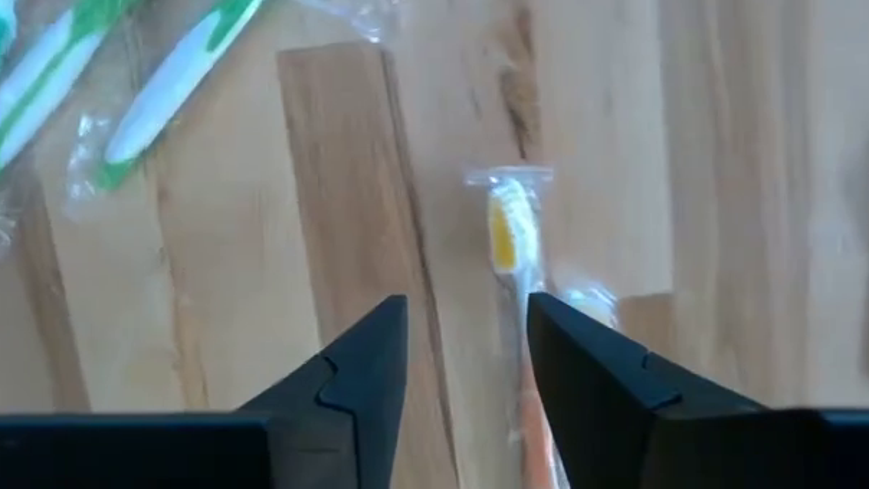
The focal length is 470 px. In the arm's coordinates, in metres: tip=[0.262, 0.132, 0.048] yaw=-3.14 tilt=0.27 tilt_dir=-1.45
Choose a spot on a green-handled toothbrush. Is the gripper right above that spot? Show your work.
Green-handled toothbrush: at (33, 91)
Going straight down, the gripper lands at: (465, 268)
Offset right in the picture: about -0.142 m
Offset up in the picture: about 0.059 m
Picture right, in the arm's axes = (cos(yaw), sin(yaw)) = (cos(-3.14), sin(-3.14)) = (-1.000, -0.002)
Picture up, in the arm's axes = (-sin(yaw), cos(yaw)) = (0.002, -1.000)
Move = offset right * picture right + offset up * picture up = -0.142 * (-1.000, -0.002) + 0.059 * (0.002, -1.000) = (0.142, -0.059) m
New position = tip + move = (0.262, 0.132) + (0.142, -0.059) = (0.404, 0.073) m
Distance to move = sqrt(0.142^2 + (-0.059)^2) = 0.154 m
Lined up (within 0.02 m)? 0.154 >= 0.02, so no
